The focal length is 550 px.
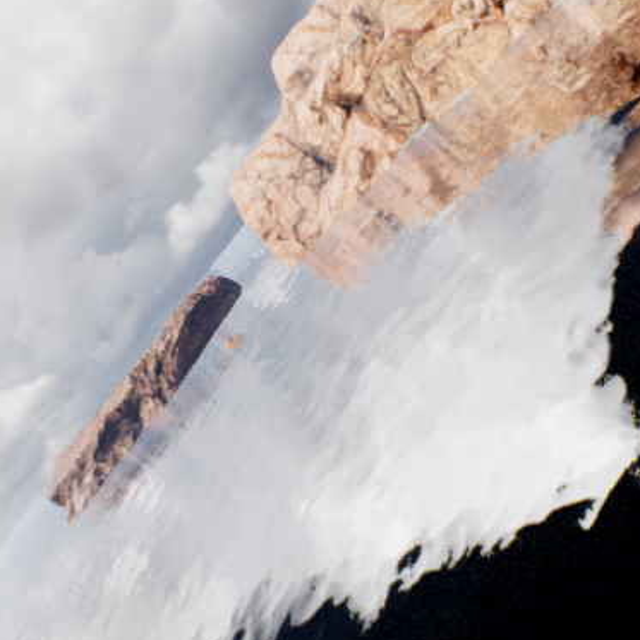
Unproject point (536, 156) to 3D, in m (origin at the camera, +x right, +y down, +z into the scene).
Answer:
(25.67, -19.49, 66.61)

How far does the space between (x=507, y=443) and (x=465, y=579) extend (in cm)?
969

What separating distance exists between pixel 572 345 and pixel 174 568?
6247cm

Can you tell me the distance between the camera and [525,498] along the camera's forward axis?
35.4 metres

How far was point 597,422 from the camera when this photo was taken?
3468cm

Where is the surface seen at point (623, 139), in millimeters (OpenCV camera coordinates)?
(28532, -17039, 53121)

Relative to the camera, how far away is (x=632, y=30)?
67.5 meters

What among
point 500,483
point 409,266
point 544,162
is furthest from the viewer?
point 409,266

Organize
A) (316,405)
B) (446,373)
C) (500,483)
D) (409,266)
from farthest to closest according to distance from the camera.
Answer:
1. (409,266)
2. (316,405)
3. (446,373)
4. (500,483)

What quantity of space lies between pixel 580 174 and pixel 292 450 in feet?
147

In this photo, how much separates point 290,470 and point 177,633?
22.2 metres

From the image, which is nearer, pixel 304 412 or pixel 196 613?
pixel 196 613

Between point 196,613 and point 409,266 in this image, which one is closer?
point 196,613

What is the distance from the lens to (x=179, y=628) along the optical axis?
6344cm

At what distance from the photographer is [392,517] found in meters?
44.9

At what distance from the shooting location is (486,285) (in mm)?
56544

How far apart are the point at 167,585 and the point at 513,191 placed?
224 feet

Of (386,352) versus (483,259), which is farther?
(386,352)

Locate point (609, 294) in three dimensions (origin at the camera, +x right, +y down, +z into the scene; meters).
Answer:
(20.97, -1.92, 41.11)

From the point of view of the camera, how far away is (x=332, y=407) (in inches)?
2691

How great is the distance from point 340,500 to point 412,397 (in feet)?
39.4

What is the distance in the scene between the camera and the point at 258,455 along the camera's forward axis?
7848 centimetres

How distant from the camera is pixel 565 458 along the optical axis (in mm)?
34909
